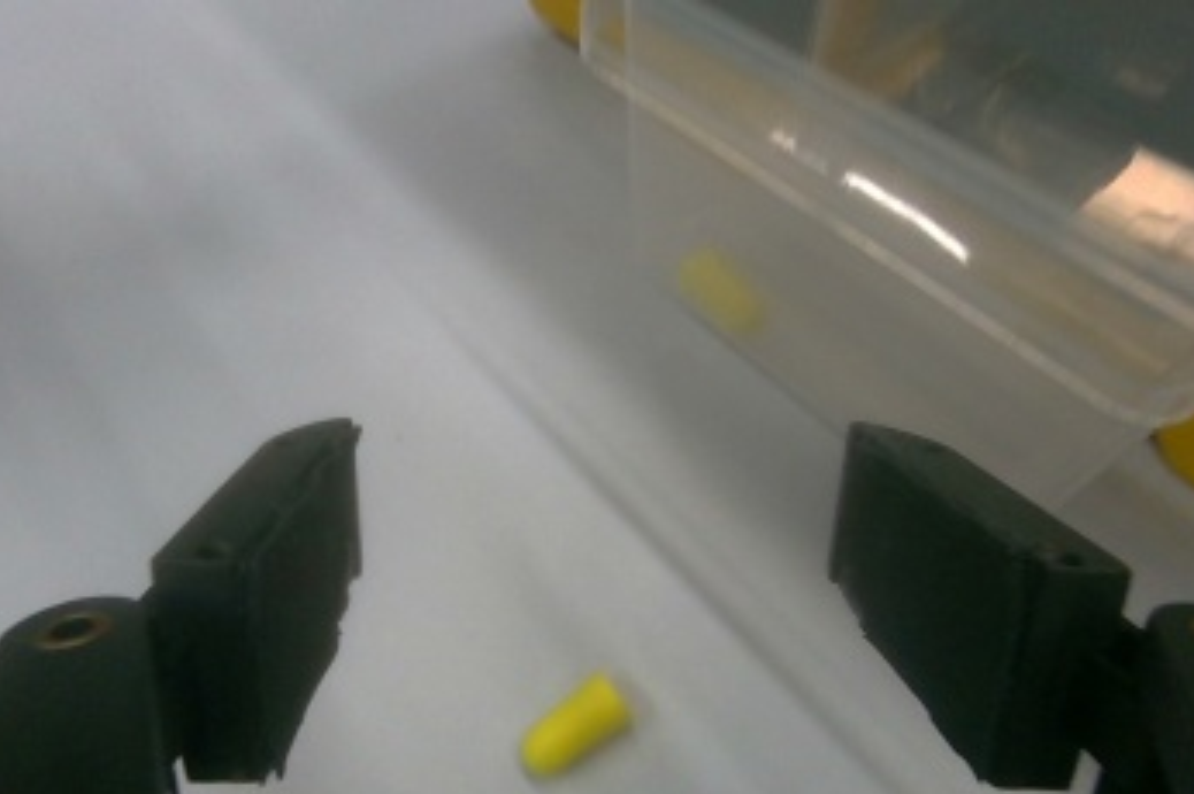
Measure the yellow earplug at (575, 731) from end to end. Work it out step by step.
Actual span ≈ 2.5 cm
Edge pixels: (527, 772), (619, 694)
Span in the image = √((619 - 527)² + (772 - 694)²) = 121 px
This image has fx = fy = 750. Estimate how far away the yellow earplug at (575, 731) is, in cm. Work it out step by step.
Depth = focal length × actual span / span in the image = 750 × 2.5 / 121 = 15.5 cm
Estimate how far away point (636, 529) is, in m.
0.19
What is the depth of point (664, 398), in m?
0.21
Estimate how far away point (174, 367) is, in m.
0.23
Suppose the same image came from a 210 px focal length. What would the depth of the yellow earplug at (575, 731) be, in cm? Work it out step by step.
Depth = focal length × actual span / span in the image = 210 × 2.5 / 121 = 4.3 cm
